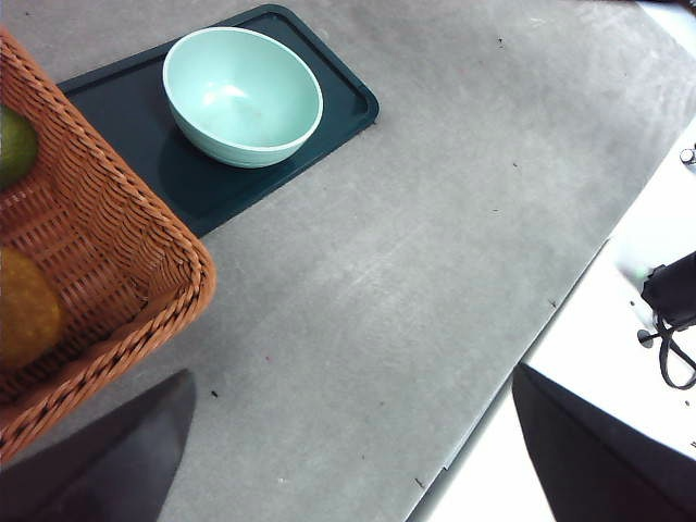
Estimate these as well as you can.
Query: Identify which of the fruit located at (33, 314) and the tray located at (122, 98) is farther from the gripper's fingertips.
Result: tray
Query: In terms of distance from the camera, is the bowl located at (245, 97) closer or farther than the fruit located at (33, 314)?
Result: farther
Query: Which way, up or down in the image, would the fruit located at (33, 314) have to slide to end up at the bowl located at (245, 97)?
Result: up
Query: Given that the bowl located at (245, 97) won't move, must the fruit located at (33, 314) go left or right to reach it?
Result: right
